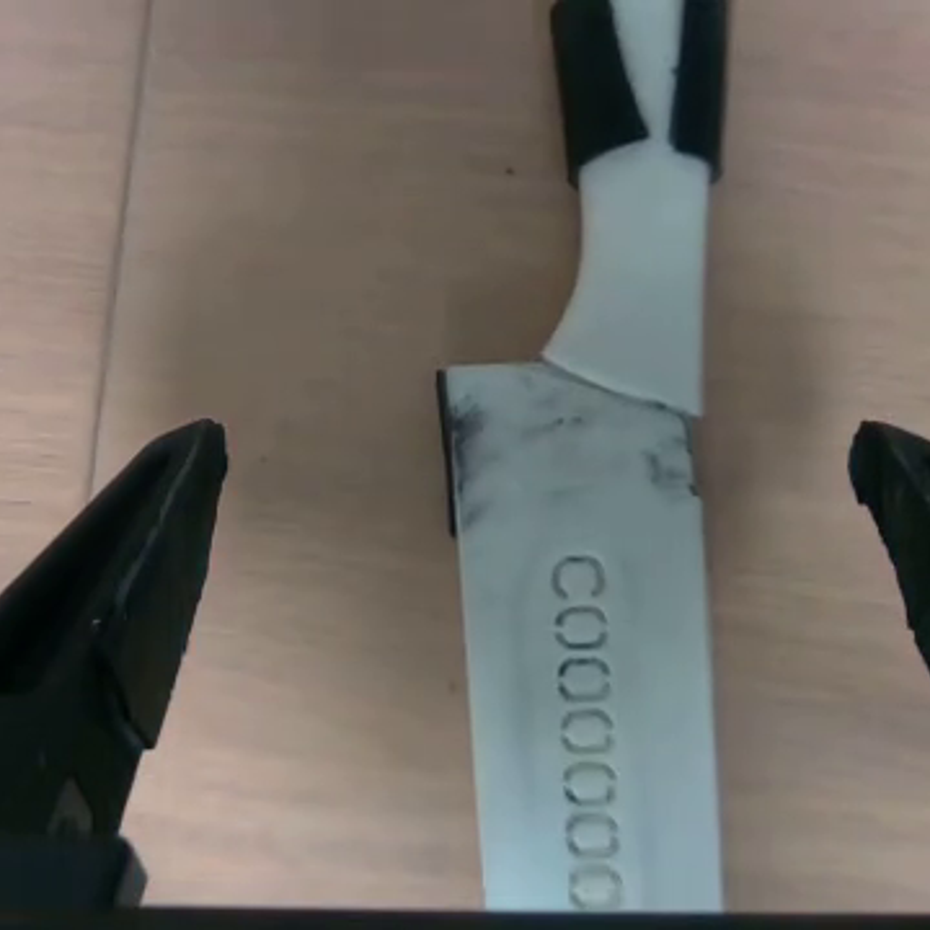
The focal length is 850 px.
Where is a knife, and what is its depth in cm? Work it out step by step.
Pixel: (569, 424)
Endpoints: (447, 454), (690, 456)
Apparent size = sqrt((690 - 447)**2 + (456 - 454)**2) = 243 px
Physical size ~ 4.6 cm
Distance = focal length * physical size / apparent size = 850 * 4.6 / 243 = 16.1 cm
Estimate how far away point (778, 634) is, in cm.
17.3
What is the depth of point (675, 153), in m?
0.16
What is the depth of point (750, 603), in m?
0.17
